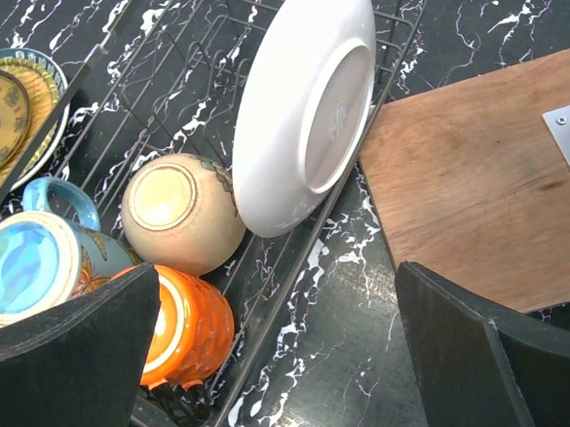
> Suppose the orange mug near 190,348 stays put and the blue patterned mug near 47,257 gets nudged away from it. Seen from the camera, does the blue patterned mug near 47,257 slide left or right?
left
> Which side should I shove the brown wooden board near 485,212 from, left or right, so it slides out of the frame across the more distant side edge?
right
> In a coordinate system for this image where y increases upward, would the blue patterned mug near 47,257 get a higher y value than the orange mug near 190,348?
yes
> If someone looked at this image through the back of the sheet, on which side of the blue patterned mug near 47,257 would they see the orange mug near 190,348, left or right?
left
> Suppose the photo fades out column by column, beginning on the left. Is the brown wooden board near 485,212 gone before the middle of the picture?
no
